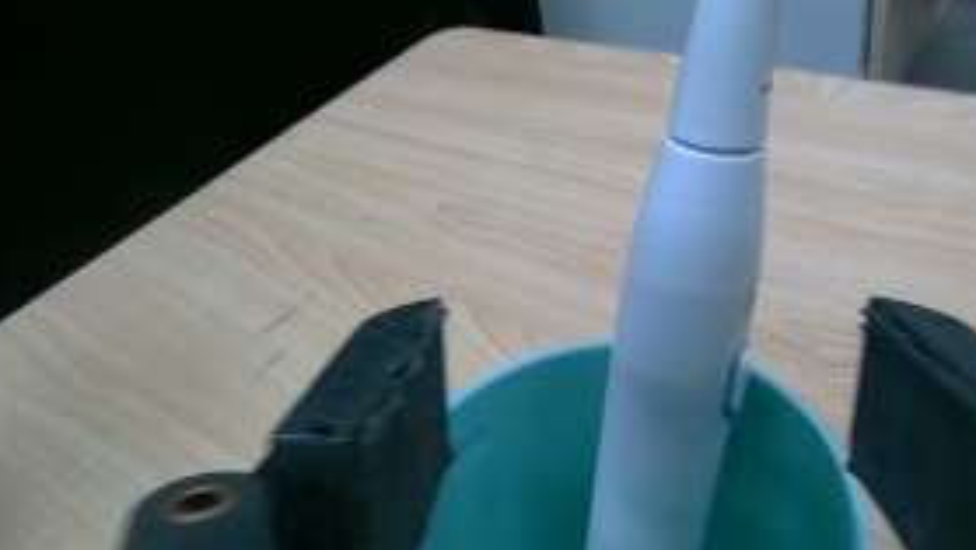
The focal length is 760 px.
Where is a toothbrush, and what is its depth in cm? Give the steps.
Location: (690, 289)
Edge pixels: (620, 295), (751, 315)
Span in the image = √((751 − 620)² + (315 − 295)²) = 133 px
Physical span ≈ 2.2 cm
Distance = focal length × physical span / span in the image = 760 × 2.2 / 133 = 12.6 cm
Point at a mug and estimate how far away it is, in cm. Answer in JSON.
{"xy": [802, 492], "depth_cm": 14.8}
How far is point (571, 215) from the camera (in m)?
0.368
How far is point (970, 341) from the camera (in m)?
0.086
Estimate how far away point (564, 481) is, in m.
0.186
